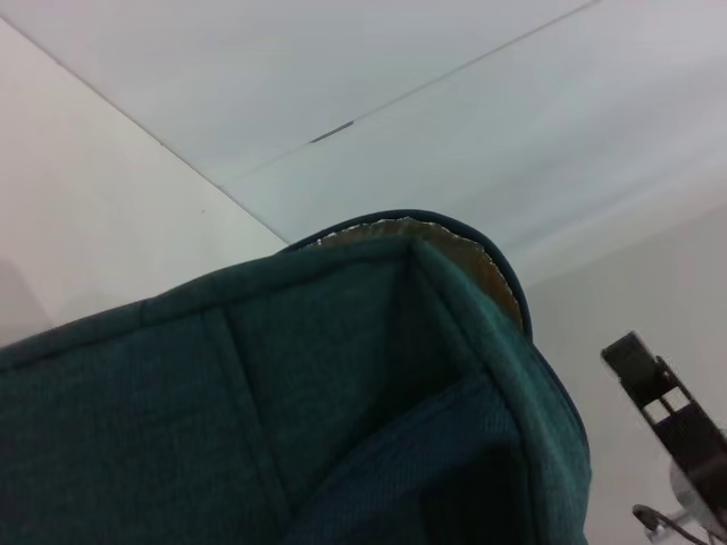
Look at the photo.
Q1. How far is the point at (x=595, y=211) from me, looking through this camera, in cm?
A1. 118 cm

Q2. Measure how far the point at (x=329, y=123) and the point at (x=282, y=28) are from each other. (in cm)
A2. 14 cm

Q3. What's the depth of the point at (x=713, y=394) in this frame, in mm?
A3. 1484 mm

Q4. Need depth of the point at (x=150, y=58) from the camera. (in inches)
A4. 18 in

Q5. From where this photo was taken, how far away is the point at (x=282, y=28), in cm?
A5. 48 cm

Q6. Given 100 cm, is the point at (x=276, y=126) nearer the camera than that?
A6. Yep

